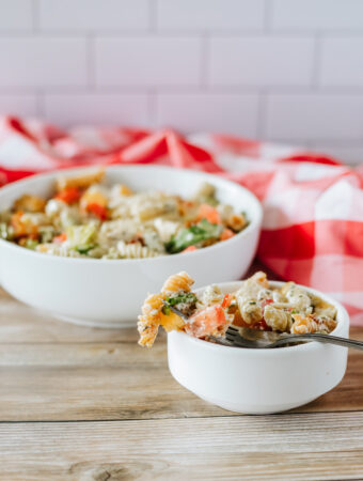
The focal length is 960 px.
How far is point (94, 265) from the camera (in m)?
0.69
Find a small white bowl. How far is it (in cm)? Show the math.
Position in the image: (257, 368)
Edges: (170, 370), (345, 366)
Size in pixels = √((345 - 170)² + (370 - 366)²) = 175 px
Physical size ≈ 10.7 cm
Depth = focal length × physical size / size in pixels = 960 × 10.7 / 175 = 58.7 cm
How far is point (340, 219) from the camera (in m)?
0.79
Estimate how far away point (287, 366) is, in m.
0.58
